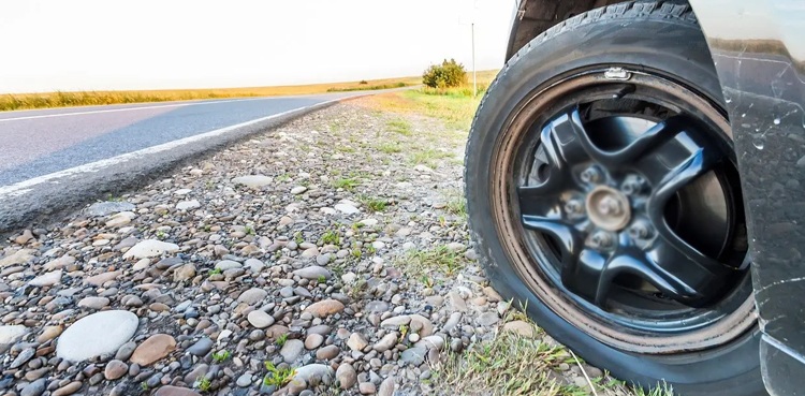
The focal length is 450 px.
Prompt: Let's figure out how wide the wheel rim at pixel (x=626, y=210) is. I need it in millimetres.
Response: Probably around 448 mm.

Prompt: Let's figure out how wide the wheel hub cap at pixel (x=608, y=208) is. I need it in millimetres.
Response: Probably around 70 mm.

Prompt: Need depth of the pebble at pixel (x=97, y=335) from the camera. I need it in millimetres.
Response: Approximately 717 mm.

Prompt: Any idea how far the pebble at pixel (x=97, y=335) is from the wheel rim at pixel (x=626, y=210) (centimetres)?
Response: Straight line: 82.9 cm.

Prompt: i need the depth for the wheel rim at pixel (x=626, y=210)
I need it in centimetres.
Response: Maybe 64.1 cm.

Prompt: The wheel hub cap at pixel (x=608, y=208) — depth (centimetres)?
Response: Its depth is about 65.4 cm.

